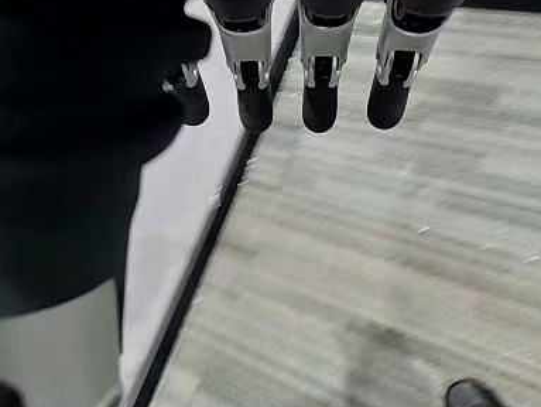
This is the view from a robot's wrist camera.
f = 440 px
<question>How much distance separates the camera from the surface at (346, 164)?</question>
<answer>Depth: 27.3 in.</answer>
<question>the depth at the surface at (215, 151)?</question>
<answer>Close to 25.6 in.</answer>
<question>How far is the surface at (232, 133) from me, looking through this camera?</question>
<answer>I'd say 26.4 in.</answer>
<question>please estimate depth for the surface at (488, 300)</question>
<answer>22.1 in or so.</answer>
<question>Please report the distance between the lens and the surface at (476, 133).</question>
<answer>The camera is 25.3 in from the surface at (476, 133).</answer>
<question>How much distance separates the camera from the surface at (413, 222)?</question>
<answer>Around 24.8 in.</answer>
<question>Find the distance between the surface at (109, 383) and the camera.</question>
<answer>Roughly 4.0 in from the viewpoint.</answer>
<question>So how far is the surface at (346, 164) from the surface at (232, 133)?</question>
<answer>Estimated: 7.2 in.</answer>
